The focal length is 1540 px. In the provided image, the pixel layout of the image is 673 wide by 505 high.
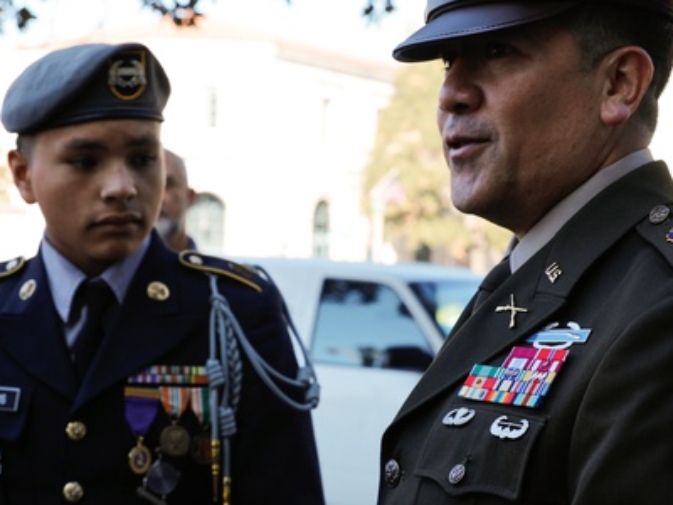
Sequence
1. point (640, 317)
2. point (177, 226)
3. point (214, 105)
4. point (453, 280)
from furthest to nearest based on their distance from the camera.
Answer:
point (214, 105) > point (453, 280) > point (177, 226) > point (640, 317)

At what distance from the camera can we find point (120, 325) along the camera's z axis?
2765 millimetres

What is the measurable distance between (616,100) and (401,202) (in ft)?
155

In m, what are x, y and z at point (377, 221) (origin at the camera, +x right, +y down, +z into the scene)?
(1.39, -1.05, 52.82)

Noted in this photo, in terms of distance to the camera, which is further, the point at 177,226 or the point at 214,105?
the point at 214,105

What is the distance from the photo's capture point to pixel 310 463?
280 centimetres

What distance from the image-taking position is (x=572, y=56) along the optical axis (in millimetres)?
1922

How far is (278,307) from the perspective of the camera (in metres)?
2.95

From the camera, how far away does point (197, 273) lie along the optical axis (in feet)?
9.53

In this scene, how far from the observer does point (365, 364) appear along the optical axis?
33.8 ft

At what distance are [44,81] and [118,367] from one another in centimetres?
56

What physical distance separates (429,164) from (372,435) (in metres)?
39.8

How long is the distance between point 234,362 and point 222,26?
4651 centimetres

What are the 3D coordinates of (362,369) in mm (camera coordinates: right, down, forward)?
(172, 782, 10278)

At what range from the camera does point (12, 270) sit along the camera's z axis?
9.56 ft

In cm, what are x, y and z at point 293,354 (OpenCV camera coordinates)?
(-8, 19, 289)

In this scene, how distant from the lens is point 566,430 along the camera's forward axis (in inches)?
68.3

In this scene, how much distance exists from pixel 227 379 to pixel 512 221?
868 mm

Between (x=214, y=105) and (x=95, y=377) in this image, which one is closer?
(x=95, y=377)

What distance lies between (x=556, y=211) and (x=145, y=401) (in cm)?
99

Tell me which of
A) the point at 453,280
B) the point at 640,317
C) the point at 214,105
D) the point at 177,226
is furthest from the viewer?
the point at 214,105

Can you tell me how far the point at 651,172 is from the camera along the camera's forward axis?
6.47ft

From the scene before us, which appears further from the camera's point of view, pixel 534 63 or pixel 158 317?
pixel 158 317
